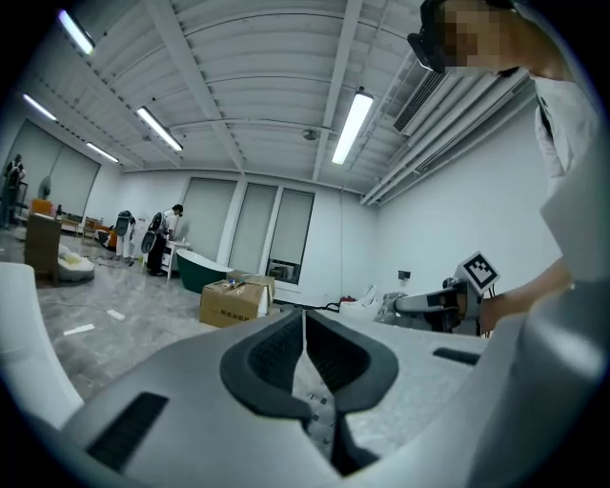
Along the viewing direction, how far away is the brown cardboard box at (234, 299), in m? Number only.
1.469
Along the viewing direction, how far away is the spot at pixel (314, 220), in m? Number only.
3.125
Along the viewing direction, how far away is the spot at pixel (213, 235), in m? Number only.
3.071
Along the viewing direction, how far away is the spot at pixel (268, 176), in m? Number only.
3.202
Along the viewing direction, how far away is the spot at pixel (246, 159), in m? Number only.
2.832
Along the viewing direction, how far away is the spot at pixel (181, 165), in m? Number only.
2.819
